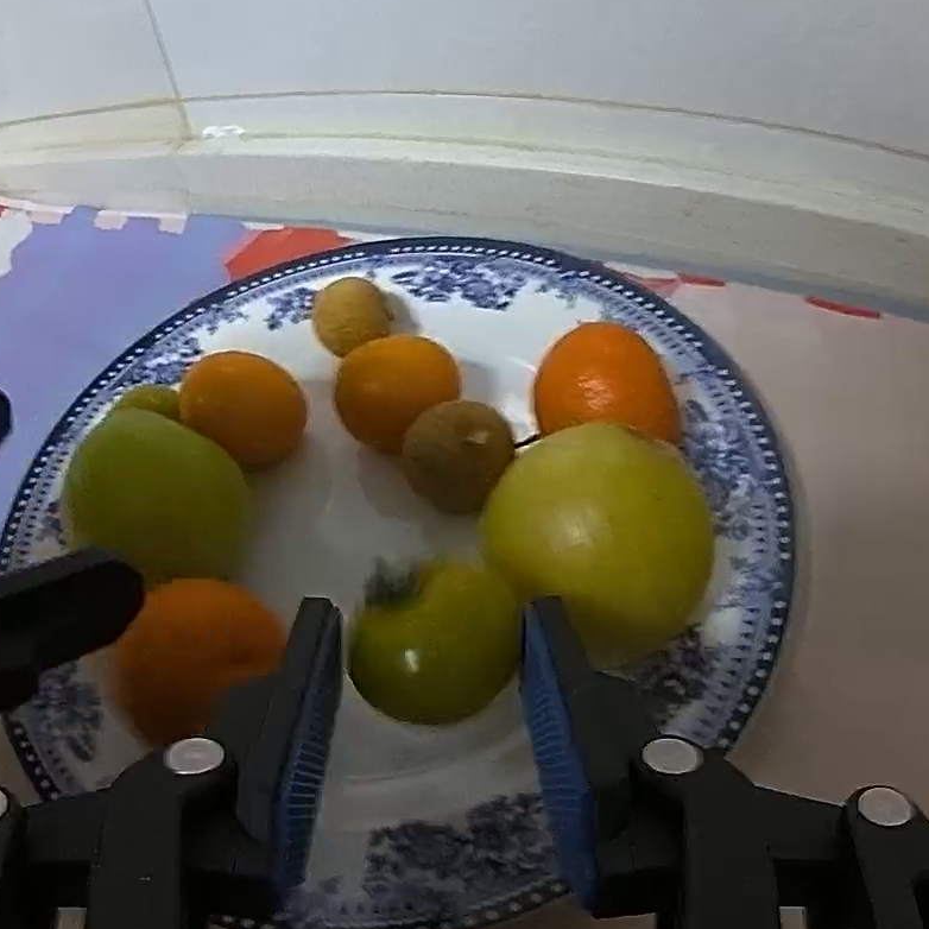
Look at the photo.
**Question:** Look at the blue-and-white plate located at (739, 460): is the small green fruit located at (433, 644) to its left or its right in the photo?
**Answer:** left

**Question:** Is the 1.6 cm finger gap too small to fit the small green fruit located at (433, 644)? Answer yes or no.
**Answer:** yes

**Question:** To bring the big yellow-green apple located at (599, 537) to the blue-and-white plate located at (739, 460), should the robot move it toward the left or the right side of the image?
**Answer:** right

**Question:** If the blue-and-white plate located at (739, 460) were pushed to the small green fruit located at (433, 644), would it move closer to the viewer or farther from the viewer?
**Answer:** closer

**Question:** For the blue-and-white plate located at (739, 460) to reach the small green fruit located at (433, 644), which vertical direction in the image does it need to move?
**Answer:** down

